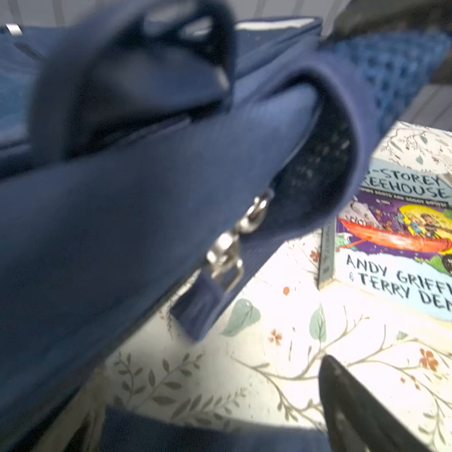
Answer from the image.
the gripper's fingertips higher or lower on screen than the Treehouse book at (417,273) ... Lower.
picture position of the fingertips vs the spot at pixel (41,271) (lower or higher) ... Lower.
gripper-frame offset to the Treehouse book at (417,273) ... 16.9 centimetres right, 3.9 centimetres down, 10.5 centimetres forward.
